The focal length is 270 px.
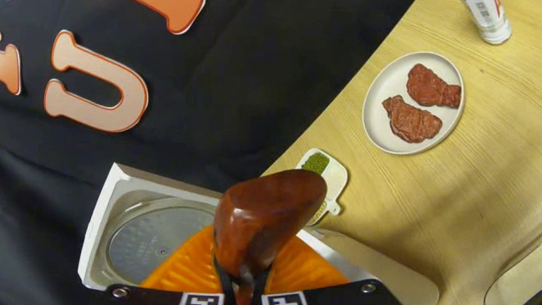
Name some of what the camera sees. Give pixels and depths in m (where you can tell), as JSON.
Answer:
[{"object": "table", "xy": [537, 129]}, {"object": "open lid", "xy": [144, 243], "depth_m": 0.275}, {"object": "spoon", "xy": [258, 216], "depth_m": 0.080}]

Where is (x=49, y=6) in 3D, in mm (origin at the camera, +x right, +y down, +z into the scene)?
(-513, -355, 362)

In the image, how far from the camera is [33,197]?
619 millimetres

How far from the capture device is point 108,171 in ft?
2.647

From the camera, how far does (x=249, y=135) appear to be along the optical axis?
79.8cm

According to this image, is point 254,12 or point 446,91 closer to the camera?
point 446,91

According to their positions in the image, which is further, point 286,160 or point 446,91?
point 286,160

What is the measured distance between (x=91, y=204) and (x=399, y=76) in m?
1.002

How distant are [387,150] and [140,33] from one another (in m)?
0.578

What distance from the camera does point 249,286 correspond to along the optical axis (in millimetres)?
90

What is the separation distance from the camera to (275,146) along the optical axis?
85.6 cm

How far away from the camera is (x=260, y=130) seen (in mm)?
789

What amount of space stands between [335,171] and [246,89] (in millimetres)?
322

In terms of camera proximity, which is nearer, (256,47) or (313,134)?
(256,47)

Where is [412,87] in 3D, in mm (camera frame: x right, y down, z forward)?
(270, -123, 438)

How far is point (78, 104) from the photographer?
1.954ft

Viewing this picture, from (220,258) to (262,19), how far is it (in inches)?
22.39

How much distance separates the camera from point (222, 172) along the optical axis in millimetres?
955
